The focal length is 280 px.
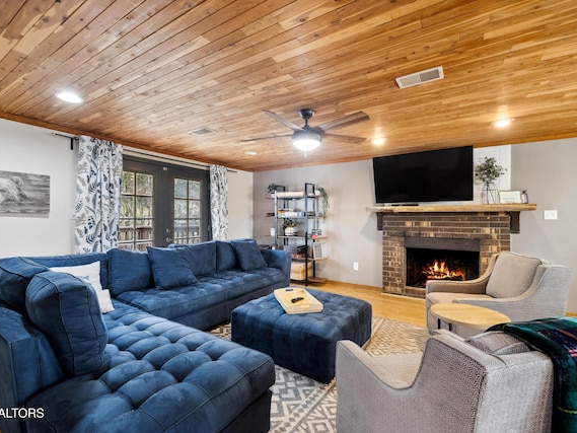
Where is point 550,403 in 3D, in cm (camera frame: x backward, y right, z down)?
(-79, 71, 51)

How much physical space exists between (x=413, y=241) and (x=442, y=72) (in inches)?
117

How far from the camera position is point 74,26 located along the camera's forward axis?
1.56 m

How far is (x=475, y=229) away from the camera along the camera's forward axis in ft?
13.5

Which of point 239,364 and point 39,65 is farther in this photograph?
point 39,65

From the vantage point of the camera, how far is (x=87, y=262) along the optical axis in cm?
258

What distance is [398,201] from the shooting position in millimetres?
4572

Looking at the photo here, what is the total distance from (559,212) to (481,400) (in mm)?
4234

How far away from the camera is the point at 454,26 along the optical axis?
1.60 m

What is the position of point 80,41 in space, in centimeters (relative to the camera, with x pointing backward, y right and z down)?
(-168, -129, -109)

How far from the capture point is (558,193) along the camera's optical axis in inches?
147

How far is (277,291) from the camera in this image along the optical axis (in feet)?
9.32

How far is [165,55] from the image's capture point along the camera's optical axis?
1.85 m

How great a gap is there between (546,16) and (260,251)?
12.1 ft

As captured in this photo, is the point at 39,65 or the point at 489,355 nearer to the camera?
the point at 489,355

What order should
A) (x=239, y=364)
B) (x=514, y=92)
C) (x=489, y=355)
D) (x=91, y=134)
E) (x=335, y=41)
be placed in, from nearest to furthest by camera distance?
1. (x=489, y=355)
2. (x=239, y=364)
3. (x=335, y=41)
4. (x=514, y=92)
5. (x=91, y=134)

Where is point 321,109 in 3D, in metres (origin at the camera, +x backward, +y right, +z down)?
(-2.77, 0.32, -1.05)

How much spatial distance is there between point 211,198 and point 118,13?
3864 millimetres

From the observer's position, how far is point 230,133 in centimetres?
358

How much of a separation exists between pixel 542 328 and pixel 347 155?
13.8 ft

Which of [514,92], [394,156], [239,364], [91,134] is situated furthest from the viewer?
[394,156]

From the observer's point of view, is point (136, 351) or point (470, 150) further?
point (470, 150)

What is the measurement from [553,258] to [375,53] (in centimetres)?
379
